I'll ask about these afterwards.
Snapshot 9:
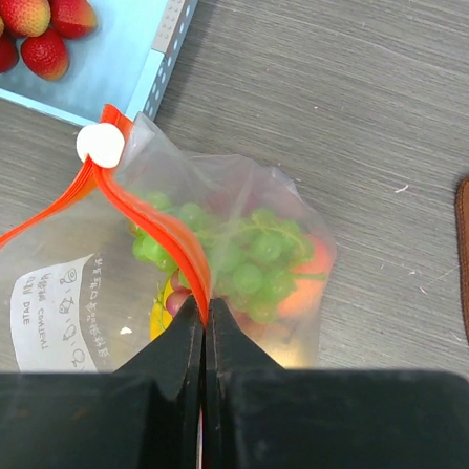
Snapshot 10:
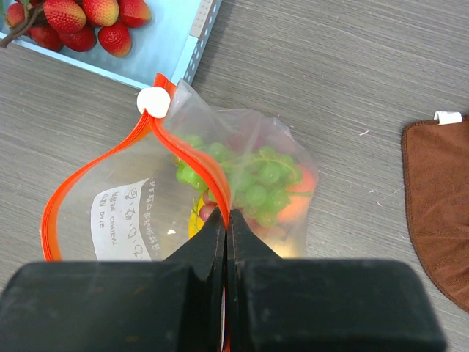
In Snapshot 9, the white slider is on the left.
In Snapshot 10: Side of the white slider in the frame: left.
